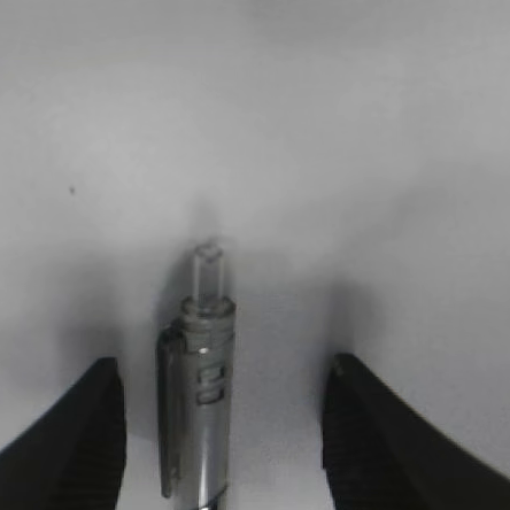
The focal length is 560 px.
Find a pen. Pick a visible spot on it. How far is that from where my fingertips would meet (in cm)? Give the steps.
Where the fingertips would meet: at (220, 372), depth ≈ 12.1 cm
Pen: at (202, 426), depth ≈ 11.5 cm
Ahead = object depth − fingertip depth = 11.5 − 12.1 = -0.6 cm
Right of the fingertips ≈ -0.4 cm
Down from the fingertips ≈ 1.0 cm
Total distance = √(ahead² + right² + down²) = √((-0.6)² + (-0.4)² + 1.0²) = 1.2 cm
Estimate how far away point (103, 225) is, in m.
0.112
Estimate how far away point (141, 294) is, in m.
0.116
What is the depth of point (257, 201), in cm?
10.8
